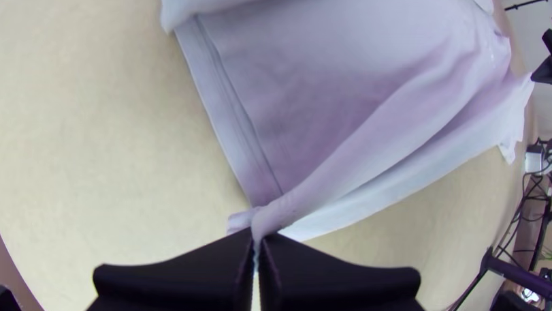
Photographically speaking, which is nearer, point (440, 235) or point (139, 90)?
point (139, 90)

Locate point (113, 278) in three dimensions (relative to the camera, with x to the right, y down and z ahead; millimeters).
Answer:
(-34, 26, 36)

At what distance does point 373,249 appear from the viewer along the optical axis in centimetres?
19.3

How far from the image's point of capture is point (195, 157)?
15.1 centimetres

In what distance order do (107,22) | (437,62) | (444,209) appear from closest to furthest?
(107,22), (437,62), (444,209)

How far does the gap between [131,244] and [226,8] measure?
0.191 metres

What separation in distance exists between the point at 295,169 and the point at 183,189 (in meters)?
0.078

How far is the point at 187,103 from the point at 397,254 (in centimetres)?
23.4

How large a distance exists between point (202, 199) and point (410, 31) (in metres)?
0.260

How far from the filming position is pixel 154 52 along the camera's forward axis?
0.459 ft

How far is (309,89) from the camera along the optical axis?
0.171m

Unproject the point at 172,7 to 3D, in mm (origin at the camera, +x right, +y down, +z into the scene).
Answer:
(-72, -110, 135)

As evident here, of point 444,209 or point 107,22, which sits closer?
point 107,22

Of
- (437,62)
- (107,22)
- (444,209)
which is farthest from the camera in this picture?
(444,209)

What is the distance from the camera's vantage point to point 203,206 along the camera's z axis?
0.154 meters

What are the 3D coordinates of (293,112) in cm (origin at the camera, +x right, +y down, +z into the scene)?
(1.2, -3.1, 16.8)

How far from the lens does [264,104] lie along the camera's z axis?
163 mm

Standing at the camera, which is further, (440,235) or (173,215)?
(440,235)

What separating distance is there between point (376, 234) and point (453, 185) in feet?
0.439

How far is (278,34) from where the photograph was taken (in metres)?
0.163

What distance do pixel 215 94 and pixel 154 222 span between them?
99 millimetres

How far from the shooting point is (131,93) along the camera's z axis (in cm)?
13.7

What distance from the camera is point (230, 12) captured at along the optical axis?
0.152 meters
